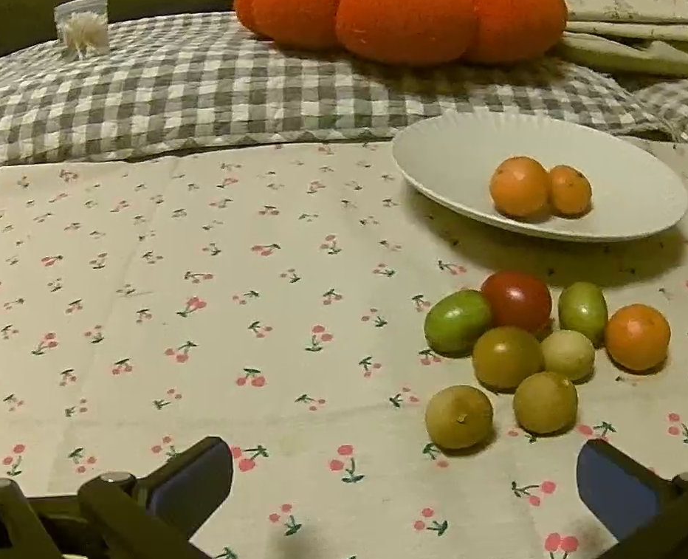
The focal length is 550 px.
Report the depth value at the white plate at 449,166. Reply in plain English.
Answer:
I'd say 39.2 centimeters.
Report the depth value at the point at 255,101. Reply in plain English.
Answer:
I'd say 46.2 centimeters.
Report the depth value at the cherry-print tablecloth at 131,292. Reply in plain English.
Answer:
I'd say 30.5 centimeters.
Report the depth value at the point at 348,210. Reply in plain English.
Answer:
I'd say 36.7 centimeters.
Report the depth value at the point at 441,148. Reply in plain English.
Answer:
I'd say 40.3 centimeters.
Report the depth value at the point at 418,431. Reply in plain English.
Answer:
I'd say 21.8 centimeters.
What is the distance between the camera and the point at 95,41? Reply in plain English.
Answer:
Roughly 59.4 centimeters.
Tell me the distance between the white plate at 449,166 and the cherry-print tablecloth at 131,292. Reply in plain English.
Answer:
I'd say 23.5 centimeters.
